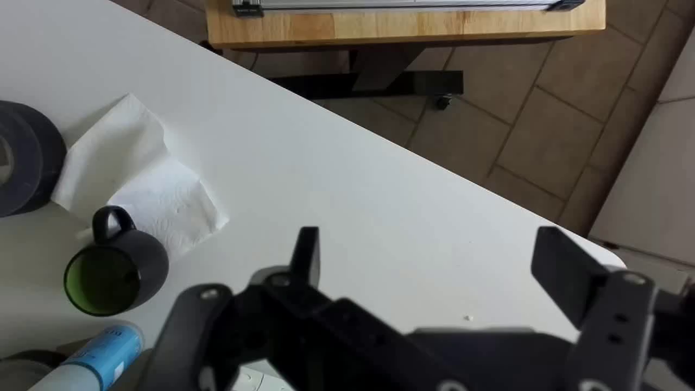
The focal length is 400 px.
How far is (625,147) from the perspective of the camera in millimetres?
1483

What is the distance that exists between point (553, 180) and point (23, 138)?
1514 millimetres

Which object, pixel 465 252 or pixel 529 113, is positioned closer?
pixel 465 252

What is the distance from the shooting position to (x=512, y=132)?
1.446 meters

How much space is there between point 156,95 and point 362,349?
0.591 metres

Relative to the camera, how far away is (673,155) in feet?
4.135

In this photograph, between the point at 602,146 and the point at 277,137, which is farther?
the point at 602,146

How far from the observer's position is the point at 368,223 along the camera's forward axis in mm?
613

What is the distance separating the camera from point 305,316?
0.305 feet

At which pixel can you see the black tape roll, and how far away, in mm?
[38, 157], 524 mm

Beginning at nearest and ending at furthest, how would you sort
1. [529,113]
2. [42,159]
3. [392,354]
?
1. [392,354]
2. [42,159]
3. [529,113]

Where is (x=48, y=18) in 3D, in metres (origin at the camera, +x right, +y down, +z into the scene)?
(-0.416, -0.247, 0.552)

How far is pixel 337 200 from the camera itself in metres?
0.606

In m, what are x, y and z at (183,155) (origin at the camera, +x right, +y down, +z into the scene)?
(-0.242, -0.060, 0.581)

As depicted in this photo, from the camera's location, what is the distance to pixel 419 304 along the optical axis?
2.070 ft

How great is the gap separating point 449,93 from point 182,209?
101.2 cm

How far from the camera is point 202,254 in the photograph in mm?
597

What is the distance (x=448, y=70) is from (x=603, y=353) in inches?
56.83
